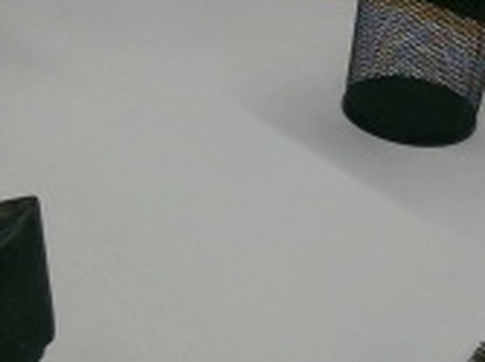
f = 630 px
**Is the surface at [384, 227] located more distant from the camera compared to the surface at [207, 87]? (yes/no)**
No

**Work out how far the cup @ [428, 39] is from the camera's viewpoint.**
Looks like 31.9 centimeters.

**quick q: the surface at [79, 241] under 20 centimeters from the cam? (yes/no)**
No

